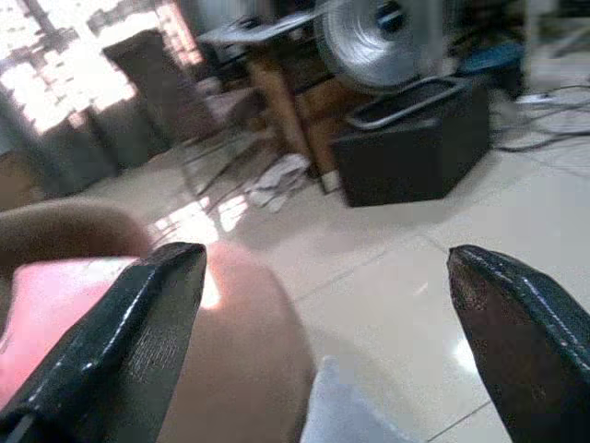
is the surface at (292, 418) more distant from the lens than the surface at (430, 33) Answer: No.
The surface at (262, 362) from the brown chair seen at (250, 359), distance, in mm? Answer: 19 mm.
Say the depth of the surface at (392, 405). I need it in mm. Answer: 819 mm.
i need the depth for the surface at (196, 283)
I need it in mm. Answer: 98 mm.
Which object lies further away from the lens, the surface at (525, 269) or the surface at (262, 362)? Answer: The surface at (262, 362).
